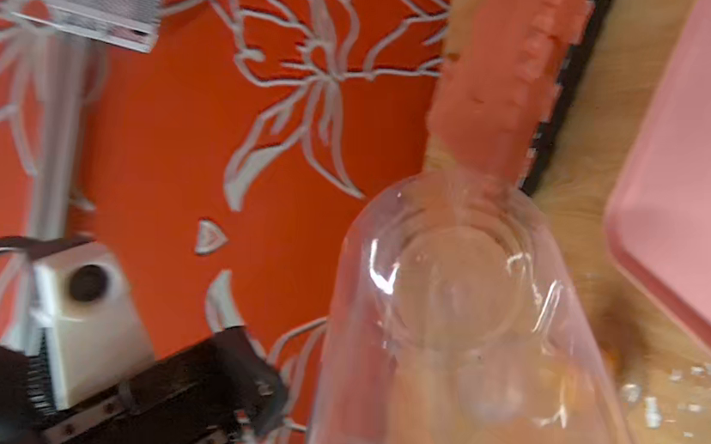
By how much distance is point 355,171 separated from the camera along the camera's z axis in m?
0.838

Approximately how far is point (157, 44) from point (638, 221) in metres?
0.593

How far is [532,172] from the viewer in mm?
518

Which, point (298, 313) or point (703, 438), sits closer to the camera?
point (703, 438)

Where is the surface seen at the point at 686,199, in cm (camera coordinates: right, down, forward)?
(22.7, -1.5, 35.7)

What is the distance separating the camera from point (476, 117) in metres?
0.560

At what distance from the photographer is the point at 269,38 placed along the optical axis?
0.794m

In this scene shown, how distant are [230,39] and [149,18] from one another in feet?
0.490

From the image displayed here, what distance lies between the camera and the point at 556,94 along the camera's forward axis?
486 millimetres

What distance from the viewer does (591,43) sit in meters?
0.477

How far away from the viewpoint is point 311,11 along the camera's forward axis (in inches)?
31.66

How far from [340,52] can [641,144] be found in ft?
1.637

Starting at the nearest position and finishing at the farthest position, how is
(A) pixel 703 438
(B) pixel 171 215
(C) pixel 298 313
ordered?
(A) pixel 703 438
(B) pixel 171 215
(C) pixel 298 313

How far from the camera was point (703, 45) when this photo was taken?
0.363 metres

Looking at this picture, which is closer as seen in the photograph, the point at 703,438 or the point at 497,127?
the point at 703,438

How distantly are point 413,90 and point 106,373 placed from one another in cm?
58.7

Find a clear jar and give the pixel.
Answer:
(464, 420)

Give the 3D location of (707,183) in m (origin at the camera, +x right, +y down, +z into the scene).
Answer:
(0.234, -0.025, 0.343)
